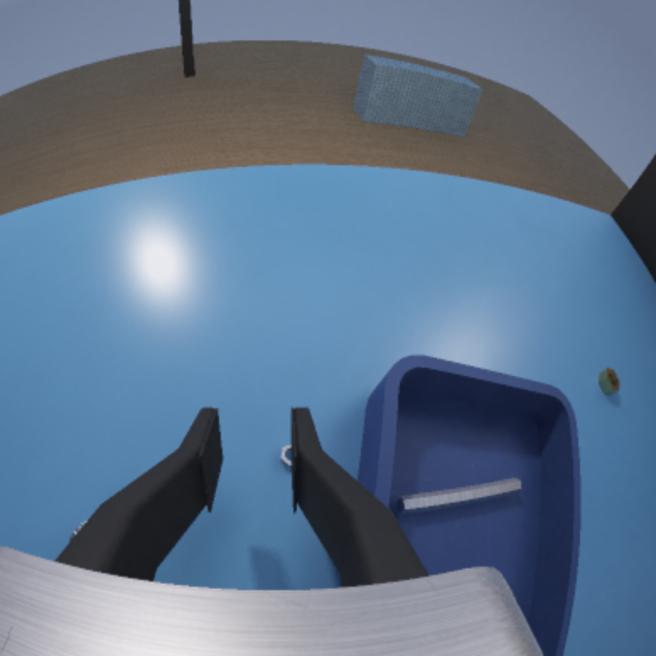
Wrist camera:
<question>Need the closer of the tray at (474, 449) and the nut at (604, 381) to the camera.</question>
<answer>The tray is in front.</answer>
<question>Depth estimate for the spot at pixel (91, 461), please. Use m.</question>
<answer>0.14 m.</answer>
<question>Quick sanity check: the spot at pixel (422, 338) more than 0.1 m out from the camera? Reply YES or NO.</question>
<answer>YES.</answer>
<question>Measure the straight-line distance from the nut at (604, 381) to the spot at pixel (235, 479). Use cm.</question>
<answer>Approximately 29 cm.</answer>
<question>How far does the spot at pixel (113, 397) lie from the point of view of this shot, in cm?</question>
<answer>It's about 16 cm away.</answer>
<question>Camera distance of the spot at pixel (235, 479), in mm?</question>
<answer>The camera is 150 mm from the spot at pixel (235, 479).</answer>
